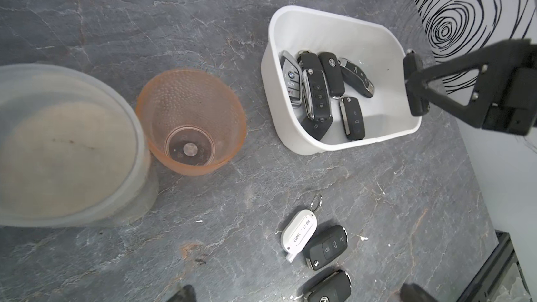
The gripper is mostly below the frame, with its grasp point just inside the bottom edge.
Q1. Before grasping the orange cup at (191, 123), what lateral and vertical alignment move is needed (inches)?
A1. 4.4 inches left, then 1.1 inches up

Q2. Robot, how far forward along the gripper's axis is the black button key at (327, 247) from your fingertips (inches)?
A2. 5.4 inches

Q3. how far ahead along the gripper direction is the white tag fob at (299, 231)
Answer in inches.
A3. 5.4 inches

Q4. How far does the hand need to go straight ahead to be even with the black badge key at (327, 296) (inches)?
A4. 4.1 inches

Q5. How far the fingers are from the larger translucent container at (58, 144) (inches)?
A5. 4.6 inches

Q6. What advance is still needed to bring the fingertips level with the orange cup at (191, 123) (inches)?
A6. 6.4 inches

Q7. left or right of the jaws: the black badge key at (327, 296)
A7. right

